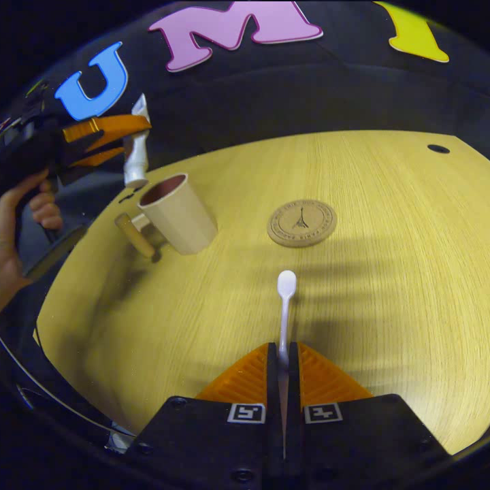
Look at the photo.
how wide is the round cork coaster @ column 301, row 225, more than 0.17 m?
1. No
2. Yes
1.
